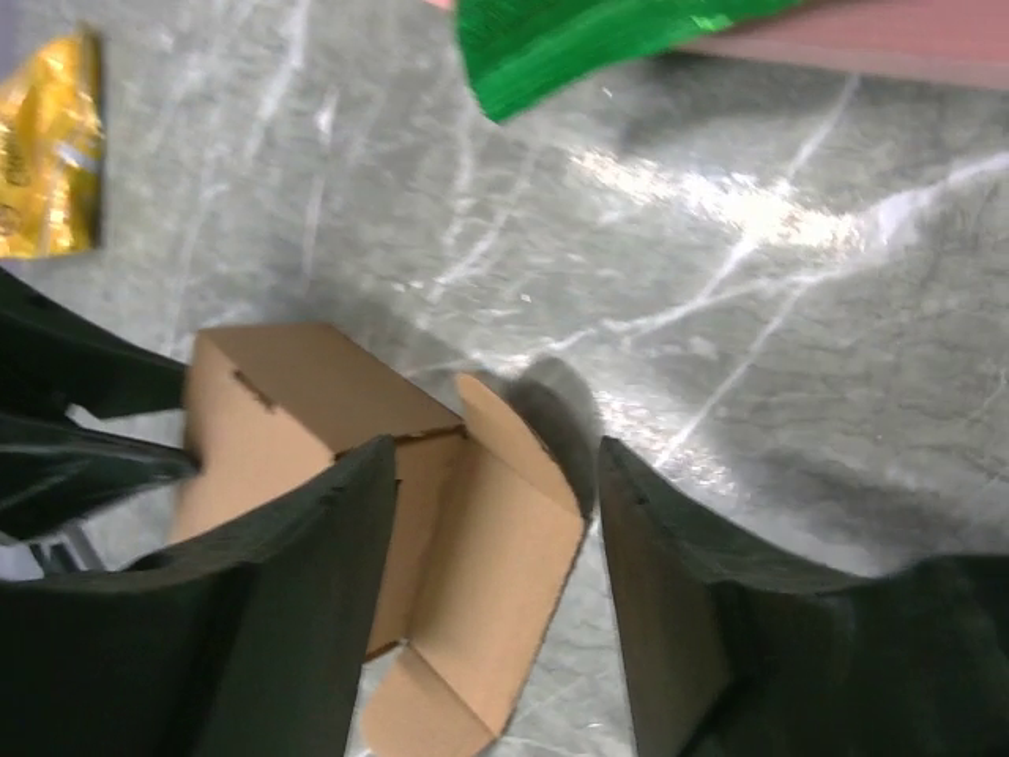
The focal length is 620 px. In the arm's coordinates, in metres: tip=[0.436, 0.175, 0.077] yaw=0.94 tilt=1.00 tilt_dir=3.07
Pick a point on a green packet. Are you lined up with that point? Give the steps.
Green packet: at (527, 48)
Going straight down, the gripper lands at: (624, 422)
Error right in the picture ≈ 0.003 m
Error up in the picture ≈ 0.096 m
Picture right, in the arm's axes = (cos(yaw), sin(yaw)) = (cos(0.94), sin(0.94)) = (0.590, 0.808)
Picture up, in the arm's axes = (-sin(yaw), cos(yaw)) = (-0.808, 0.590)
Move = error right × picture right + error up × picture up = 0.003 × (0.590, 0.808) + 0.096 × (-0.808, 0.590) = (-0.076, 0.059) m
Target = tip + move = (0.436, 0.175) + (-0.076, 0.059) = (0.360, 0.234) m
Distance to move = √((-0.076)² + 0.059²) = 0.096 m
Lined up (within 0.02 m)? 0.096 ≥ 0.02, so no
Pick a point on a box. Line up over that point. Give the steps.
Box: at (281, 398)
Going straight down, the gripper lands at: (624, 422)
Error right in the picture ≈ -0.103 m
Error up in the picture ≈ 0.005 m
Picture right, in the arm's axes = (cos(yaw), sin(yaw)) = (cos(0.94), sin(0.94)) = (0.590, 0.808)
Picture up, in the arm's axes = (-sin(yaw), cos(yaw)) = (-0.808, 0.590)
Move = error right × picture right + error up × picture up = -0.103 × (0.590, 0.808) + 0.005 × (-0.808, 0.590) = (-0.065, -0.080) m
Target = tip + move = (0.436, 0.175) + (-0.065, -0.080) = (0.371, 0.095) m
Distance to move = √((-0.065)² + (-0.080)²) = 0.103 m
Lined up already (within 0.02 m)? 0.103 ≥ 0.02, so no
